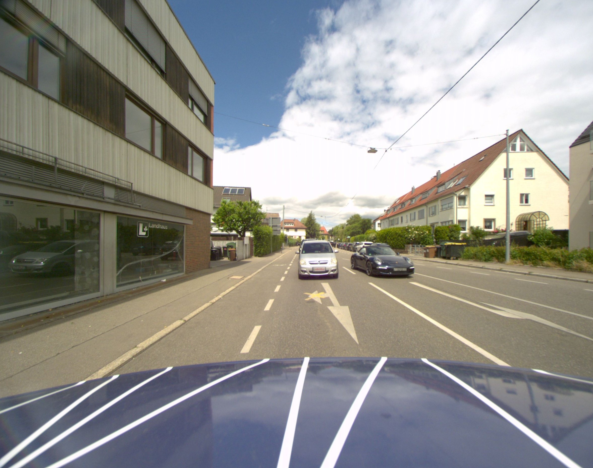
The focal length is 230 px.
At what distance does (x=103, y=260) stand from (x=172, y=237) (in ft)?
21.7

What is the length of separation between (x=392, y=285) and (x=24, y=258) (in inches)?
757

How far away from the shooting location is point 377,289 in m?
7.46

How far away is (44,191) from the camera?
4893 mm

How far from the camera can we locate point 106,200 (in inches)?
256

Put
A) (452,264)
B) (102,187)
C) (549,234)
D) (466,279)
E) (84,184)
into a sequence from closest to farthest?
(84,184) < (102,187) < (466,279) < (452,264) < (549,234)

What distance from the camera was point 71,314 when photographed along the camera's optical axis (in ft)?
17.3

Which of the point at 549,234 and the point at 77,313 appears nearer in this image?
the point at 77,313

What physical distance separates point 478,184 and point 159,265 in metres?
31.9

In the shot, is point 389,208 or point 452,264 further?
point 389,208

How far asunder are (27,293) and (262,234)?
1598 centimetres

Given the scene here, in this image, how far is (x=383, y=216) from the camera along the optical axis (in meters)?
60.6

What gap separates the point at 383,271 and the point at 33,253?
18.5 meters

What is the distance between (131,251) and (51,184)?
8.91 metres

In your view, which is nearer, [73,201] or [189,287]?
[73,201]

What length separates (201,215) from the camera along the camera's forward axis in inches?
469

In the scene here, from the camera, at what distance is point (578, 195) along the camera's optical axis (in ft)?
43.9

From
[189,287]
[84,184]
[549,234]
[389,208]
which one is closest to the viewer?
[84,184]

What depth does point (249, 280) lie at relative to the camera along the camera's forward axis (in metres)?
10.0

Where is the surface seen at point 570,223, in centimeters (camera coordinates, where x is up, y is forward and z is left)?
(66, 1363, -1732)

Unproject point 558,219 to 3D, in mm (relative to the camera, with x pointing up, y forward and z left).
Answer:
(1584, 24483, -29669)

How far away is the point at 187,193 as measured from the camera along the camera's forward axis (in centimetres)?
1041

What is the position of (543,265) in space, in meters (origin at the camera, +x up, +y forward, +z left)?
(-1.67, 11.32, -13.00)
